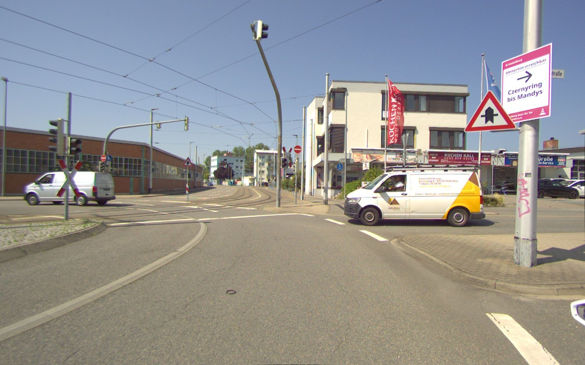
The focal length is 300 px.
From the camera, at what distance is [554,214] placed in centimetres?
1287

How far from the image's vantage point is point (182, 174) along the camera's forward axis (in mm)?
56937

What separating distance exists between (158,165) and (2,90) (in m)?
18.5

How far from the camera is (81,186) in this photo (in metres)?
17.2

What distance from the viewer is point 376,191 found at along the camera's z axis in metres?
10.7

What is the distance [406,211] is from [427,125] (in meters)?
23.2

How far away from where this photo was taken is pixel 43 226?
737 cm

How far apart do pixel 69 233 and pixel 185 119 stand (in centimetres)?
2045

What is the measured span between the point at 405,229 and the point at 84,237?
348 inches

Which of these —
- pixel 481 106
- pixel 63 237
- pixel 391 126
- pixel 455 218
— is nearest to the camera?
pixel 481 106

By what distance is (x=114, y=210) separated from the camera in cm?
1422

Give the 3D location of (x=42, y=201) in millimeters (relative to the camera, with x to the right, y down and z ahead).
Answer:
(-14983, 942, 17832)

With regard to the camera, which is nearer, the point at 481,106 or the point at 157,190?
the point at 481,106

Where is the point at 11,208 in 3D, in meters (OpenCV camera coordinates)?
(-13.33, 1.06, 14.10)

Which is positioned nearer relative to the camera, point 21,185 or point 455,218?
point 455,218

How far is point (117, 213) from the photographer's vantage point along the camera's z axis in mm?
13098

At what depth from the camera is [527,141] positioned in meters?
5.34

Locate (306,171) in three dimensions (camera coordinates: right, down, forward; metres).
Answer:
(1.56, -1.74, 41.36)

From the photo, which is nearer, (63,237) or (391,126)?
(63,237)

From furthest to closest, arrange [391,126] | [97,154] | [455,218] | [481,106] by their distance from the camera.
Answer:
1. [97,154]
2. [391,126]
3. [455,218]
4. [481,106]

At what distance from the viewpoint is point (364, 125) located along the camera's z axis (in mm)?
30328

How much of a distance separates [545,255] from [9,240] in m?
10.3

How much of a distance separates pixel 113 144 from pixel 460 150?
35.5 m
